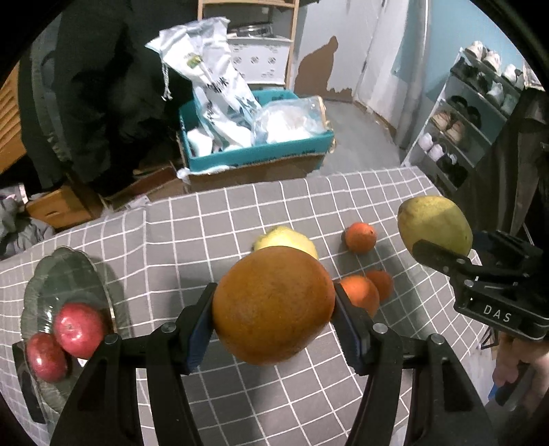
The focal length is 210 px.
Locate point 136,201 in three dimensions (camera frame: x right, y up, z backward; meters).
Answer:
(-0.412, 0.090, -0.536)

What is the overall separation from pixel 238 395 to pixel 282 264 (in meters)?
0.18

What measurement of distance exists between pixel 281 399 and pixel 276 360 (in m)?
0.16

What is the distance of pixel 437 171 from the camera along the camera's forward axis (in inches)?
34.33

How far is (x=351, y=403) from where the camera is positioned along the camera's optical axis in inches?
6.74

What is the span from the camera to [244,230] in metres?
0.28

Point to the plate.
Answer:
(65,274)

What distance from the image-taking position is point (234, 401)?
0.17 metres

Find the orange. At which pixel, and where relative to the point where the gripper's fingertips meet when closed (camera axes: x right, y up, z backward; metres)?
(273, 305), offset (0.001, 0.006, 0.054)

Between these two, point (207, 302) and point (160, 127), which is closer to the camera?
point (207, 302)

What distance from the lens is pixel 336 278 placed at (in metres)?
0.27

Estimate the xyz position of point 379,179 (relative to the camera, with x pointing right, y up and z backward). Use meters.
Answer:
(0.207, 0.101, -0.365)

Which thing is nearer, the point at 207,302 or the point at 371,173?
the point at 207,302

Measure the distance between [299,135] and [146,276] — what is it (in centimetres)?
44.2

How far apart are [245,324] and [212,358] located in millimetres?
159

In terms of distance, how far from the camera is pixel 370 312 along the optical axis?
8.05 inches

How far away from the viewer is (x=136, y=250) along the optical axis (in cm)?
23.0

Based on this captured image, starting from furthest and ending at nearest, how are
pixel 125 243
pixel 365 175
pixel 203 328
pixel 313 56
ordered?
pixel 313 56 → pixel 365 175 → pixel 125 243 → pixel 203 328

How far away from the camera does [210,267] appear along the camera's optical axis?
24.8 centimetres
